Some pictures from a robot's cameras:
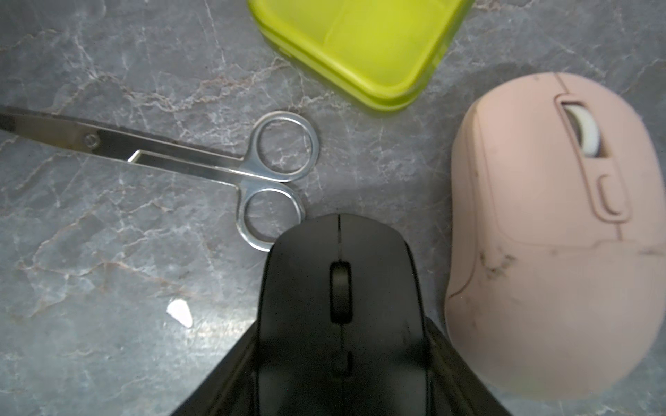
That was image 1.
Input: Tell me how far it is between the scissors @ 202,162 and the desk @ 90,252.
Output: 0.058 meters.
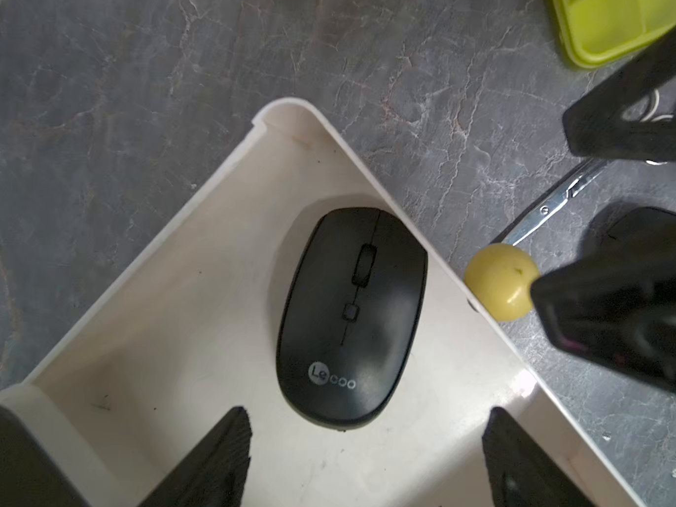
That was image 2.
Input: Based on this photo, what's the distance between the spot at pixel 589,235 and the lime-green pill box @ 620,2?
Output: 0.123 meters.
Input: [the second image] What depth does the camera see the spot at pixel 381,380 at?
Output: 0.153 meters.
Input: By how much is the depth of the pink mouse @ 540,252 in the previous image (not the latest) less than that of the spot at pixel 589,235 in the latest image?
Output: 0.136 meters.
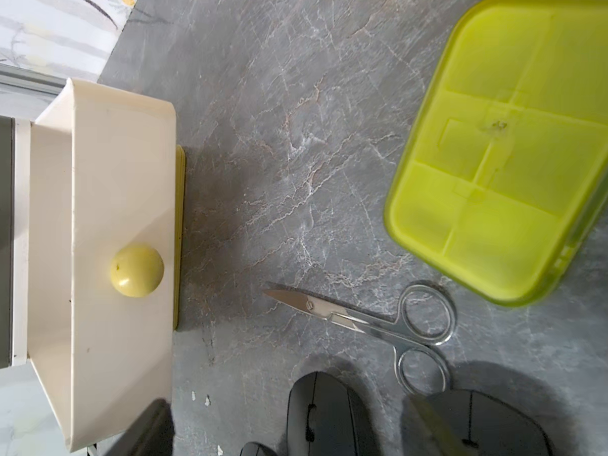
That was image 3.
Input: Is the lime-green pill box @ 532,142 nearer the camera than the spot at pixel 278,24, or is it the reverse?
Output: The lime-green pill box @ 532,142.
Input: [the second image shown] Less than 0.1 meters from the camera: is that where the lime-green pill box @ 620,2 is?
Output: No.
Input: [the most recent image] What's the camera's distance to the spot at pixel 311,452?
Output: 0.189 meters.
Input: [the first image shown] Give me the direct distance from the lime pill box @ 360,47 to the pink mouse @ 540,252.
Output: 0.080 meters.
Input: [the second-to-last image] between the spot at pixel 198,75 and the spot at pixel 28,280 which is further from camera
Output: The spot at pixel 28,280.
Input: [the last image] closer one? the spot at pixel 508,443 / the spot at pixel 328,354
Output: The spot at pixel 508,443.
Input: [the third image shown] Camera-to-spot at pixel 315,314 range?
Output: 0.219 meters.
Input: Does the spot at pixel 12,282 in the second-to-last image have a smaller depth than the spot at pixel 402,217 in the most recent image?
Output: No.
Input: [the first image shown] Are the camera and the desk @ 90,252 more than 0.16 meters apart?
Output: No.
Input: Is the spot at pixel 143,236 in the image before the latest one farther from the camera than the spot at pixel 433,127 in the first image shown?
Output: Yes.
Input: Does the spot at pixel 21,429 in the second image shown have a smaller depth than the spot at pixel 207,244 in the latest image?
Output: Yes.
